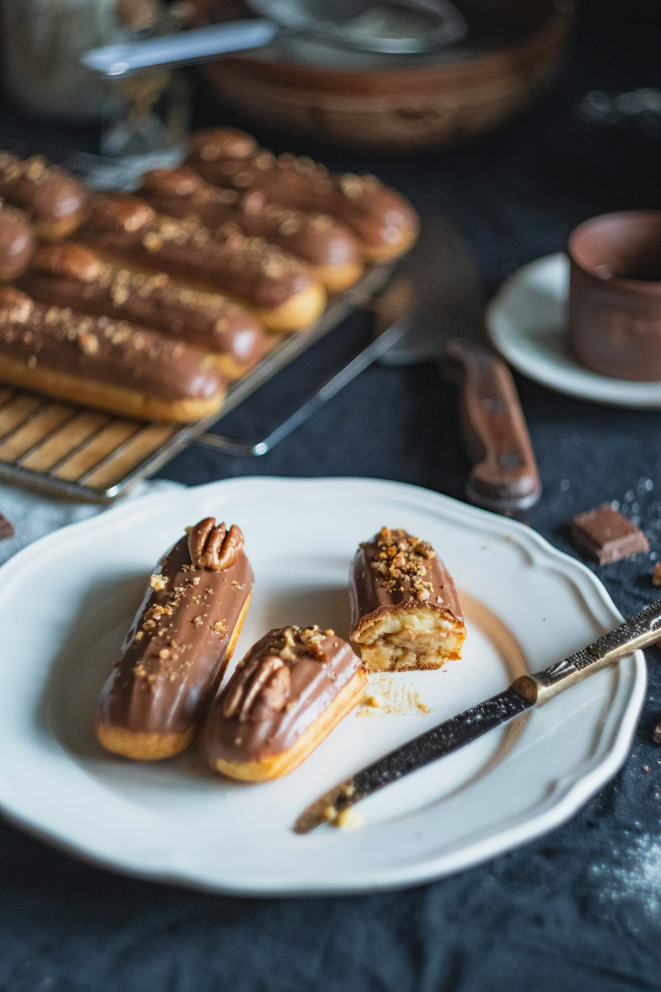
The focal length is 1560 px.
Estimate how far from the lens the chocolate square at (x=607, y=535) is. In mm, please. 679
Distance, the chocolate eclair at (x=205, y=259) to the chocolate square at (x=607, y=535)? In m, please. 0.278
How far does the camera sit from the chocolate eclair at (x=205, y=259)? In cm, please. 82.8
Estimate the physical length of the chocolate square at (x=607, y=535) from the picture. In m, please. 0.035
